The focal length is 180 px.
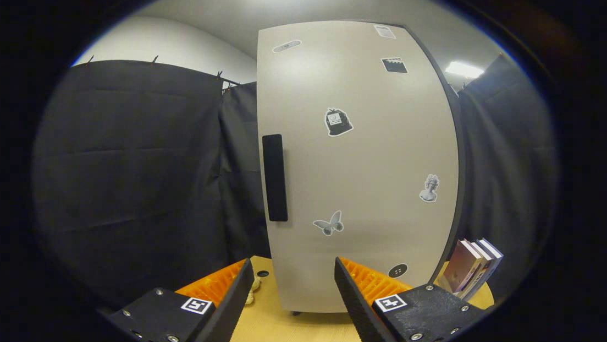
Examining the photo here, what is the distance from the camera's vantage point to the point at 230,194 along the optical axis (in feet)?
3.102

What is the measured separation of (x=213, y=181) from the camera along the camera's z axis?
3.053 feet

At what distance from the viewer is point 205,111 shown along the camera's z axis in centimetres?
99.9

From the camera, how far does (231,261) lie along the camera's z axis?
0.884 m

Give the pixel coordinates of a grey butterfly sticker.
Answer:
(330, 223)

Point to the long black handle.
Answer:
[274,177]

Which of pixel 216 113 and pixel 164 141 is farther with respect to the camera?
pixel 216 113

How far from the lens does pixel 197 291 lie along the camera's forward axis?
77 millimetres

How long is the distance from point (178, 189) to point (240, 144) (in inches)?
18.07

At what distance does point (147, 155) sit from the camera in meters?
0.618

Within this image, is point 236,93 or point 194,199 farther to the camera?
point 236,93

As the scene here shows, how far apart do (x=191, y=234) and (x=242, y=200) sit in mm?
368

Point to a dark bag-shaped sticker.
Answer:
(337, 122)

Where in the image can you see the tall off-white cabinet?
[358,161]

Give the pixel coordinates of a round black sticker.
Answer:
[398,271]

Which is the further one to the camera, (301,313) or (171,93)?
(171,93)

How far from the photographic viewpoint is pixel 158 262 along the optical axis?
0.541 metres

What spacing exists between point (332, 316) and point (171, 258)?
2.601ft

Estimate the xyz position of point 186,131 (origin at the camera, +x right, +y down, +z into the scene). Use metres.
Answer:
(-0.660, -0.272, 0.854)

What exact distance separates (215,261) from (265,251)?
0.306 metres

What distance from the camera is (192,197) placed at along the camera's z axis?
817 mm

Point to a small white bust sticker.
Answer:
[429,188]

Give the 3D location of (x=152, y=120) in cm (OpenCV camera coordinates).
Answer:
(-76.9, -32.2, 65.1)
